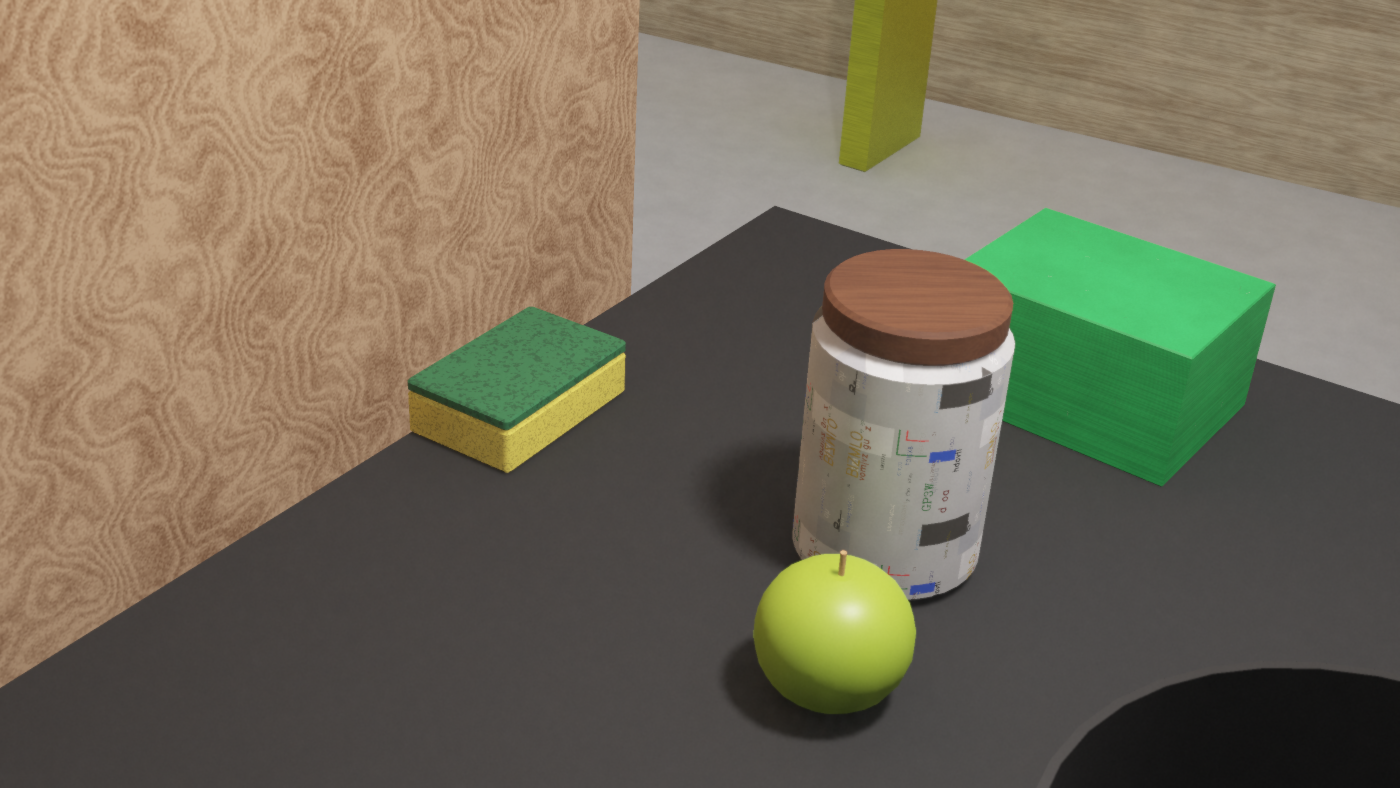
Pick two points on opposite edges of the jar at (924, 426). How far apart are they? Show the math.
Actual size ≈ 7.9 cm
Edges: (805, 406), (998, 439)
Size in pixels = √((998 − 805)² + (439 − 406)²) = 196 px
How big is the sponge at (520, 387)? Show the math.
Actual size ≈ 10.4 cm
Edges: (433, 440), (609, 335)
Size in pixels = √((609 − 433)² + (440 − 335)²) = 205 px
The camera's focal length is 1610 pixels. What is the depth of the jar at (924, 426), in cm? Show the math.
Distance from the camera = focal length × actual size ÷ size in pixels = 1610 × 7.9 ÷ 196 = 64.9 cm
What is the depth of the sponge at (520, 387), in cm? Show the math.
Distance from the camera = focal length × actual size ÷ size in pixels = 1610 × 10.4 ÷ 205 = 81.7 cm
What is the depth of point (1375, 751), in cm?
49.4
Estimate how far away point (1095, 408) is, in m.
0.78
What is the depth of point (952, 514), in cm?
66.0
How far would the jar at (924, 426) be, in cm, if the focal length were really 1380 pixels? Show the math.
Distance from the camera = focal length × actual size ÷ size in pixels = 1380 × 7.9 ÷ 196 = 55.6 cm
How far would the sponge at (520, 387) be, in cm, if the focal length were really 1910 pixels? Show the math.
Distance from the camera = focal length × actual size ÷ size in pixels = 1910 × 10.4 ÷ 205 = 96.9 cm
